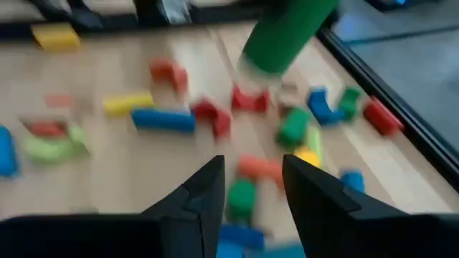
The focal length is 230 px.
<question>Which vertical way does the arm shift, in its camera's picture, to aim straight at the green cylinder? Format: JSON</question>
<answer>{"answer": "up"}</answer>
<question>Where's the green cylinder relative to the claw, left or right? Format: JSON</question>
<answer>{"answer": "right"}</answer>
<question>In a straight line, how far is the yellow bar at x=118, y=104 from the fingertips (meters)? Format: JSON</question>
<answer>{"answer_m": 0.310}</answer>
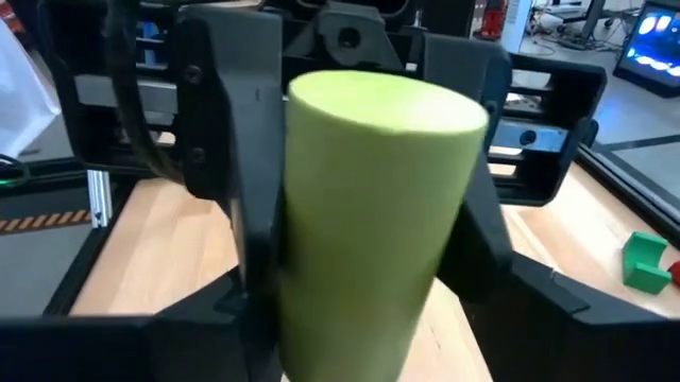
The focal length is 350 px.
<question>Which vertical way does the arm shift, in its camera's picture, to aim straight at the yellow-green cylinder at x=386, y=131? Format: JSON</question>
<answer>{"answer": "up"}</answer>
